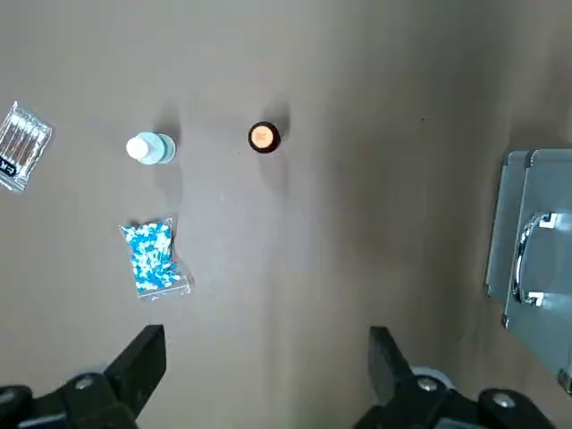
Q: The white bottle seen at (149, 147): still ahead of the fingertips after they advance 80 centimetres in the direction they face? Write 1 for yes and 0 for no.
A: 0
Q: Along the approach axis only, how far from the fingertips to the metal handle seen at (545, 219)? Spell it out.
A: Twenty-four centimetres
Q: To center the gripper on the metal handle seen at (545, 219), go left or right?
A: Right
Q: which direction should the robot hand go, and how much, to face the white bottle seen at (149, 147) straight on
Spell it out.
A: Left: nineteen centimetres / up: eleven centimetres
